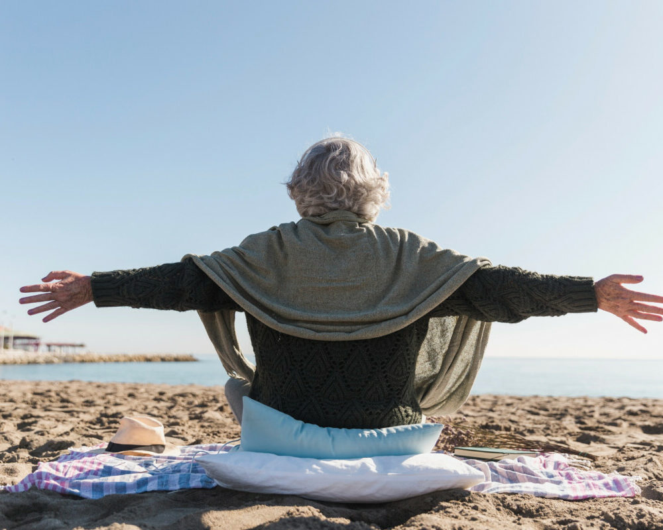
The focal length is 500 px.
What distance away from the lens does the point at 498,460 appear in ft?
9.61

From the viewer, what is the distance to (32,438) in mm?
3561

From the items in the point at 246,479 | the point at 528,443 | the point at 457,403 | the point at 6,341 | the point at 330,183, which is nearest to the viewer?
the point at 246,479

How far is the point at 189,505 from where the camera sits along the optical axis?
6.45ft

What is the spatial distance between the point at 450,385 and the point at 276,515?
4.39 feet

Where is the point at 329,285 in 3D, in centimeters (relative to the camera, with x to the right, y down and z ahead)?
(-1, 9, 213)

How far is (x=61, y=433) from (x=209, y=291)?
2580mm

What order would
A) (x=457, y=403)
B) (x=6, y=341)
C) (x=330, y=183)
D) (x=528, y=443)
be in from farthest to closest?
1. (x=6, y=341)
2. (x=528, y=443)
3. (x=457, y=403)
4. (x=330, y=183)

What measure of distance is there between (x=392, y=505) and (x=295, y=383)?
610mm

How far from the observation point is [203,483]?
2271 millimetres

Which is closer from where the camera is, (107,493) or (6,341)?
(107,493)

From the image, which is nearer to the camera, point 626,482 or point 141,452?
point 626,482

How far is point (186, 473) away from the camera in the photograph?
7.91 feet

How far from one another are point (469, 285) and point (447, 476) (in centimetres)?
78

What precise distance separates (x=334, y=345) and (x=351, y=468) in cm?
48

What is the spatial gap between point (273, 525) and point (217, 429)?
2.97m

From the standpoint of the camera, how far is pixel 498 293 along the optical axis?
211 centimetres

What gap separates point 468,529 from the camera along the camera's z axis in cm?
164

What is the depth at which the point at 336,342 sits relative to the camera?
211cm

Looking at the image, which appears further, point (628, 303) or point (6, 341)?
point (6, 341)

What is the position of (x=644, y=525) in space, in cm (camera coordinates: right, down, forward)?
(113, 94, 182)

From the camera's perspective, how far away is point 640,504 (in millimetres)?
2064

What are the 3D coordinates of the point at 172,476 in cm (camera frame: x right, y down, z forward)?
(-75, 99, 236)
